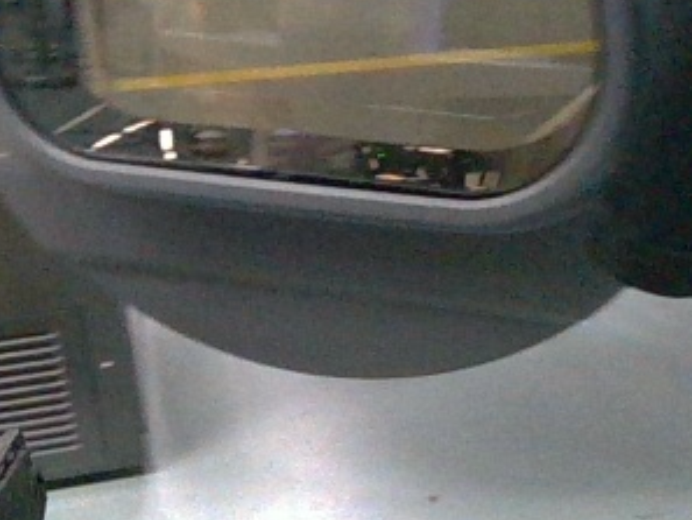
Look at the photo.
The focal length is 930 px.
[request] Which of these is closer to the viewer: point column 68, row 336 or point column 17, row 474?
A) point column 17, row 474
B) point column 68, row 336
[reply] A
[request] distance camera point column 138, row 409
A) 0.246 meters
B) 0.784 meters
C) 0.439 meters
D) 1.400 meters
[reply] B
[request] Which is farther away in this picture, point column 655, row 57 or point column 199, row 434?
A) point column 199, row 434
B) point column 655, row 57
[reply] A
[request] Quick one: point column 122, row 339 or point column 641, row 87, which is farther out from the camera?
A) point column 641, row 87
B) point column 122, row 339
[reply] B
